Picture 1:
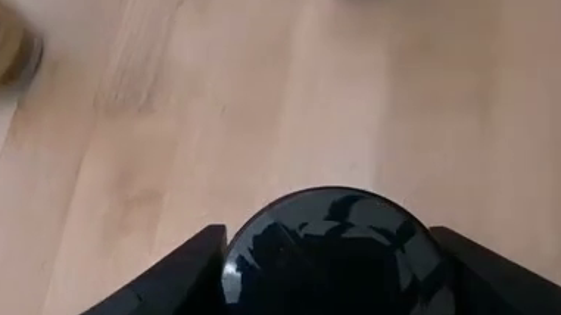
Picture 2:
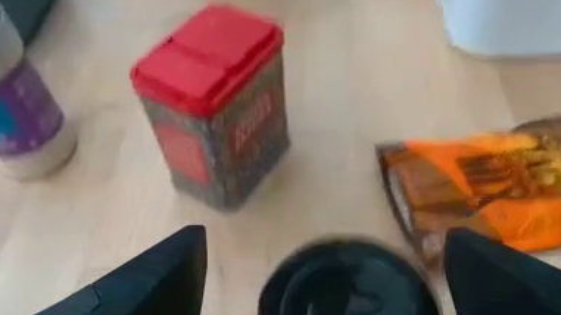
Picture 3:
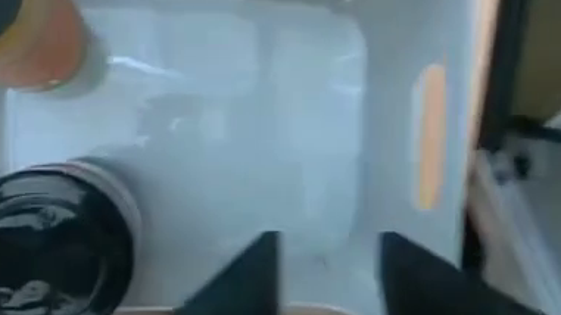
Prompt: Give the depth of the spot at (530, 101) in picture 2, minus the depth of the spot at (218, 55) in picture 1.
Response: 4.9cm.

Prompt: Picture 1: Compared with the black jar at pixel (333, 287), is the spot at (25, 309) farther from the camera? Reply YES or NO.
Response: YES.

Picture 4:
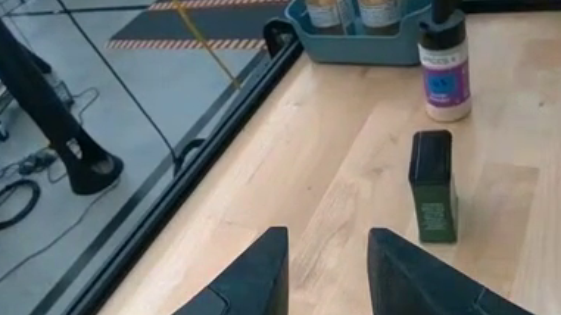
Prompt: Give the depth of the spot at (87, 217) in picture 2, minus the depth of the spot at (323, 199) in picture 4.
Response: -22.8cm.

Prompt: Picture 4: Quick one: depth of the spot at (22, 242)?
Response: ~196.8cm.

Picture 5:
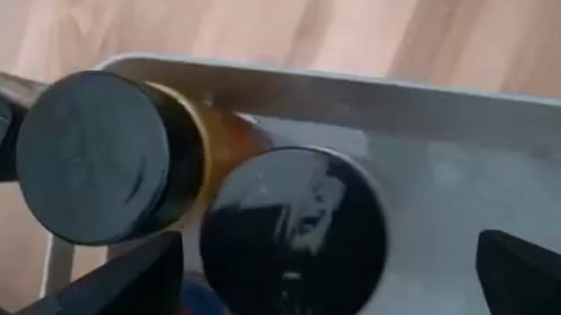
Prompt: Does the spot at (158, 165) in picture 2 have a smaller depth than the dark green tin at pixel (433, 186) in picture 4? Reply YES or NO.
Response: YES.

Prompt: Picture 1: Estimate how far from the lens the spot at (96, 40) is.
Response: ~25.3cm.

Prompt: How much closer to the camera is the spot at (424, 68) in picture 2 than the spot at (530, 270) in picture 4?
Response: 5.1cm.

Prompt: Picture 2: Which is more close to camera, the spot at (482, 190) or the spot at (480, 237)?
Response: The spot at (480, 237).

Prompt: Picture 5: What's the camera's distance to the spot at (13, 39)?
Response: ~25.7cm.

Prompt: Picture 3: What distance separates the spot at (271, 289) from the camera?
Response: ~8.5cm.

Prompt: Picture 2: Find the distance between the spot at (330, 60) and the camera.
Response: ~32.1cm.

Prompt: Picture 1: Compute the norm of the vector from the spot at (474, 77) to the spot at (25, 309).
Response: ~23.0cm.

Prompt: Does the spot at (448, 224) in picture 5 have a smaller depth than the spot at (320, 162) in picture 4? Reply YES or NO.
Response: YES.

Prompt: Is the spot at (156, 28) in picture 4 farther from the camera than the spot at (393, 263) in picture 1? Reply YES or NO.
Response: YES.

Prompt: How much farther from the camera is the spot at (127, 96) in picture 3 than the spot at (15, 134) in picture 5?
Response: 5.3cm.

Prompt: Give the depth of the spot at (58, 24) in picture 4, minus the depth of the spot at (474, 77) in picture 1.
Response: 368.3cm.

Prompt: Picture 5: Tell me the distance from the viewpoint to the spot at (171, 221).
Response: ~12.6cm.

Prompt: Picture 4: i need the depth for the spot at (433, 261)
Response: ~8.4cm.

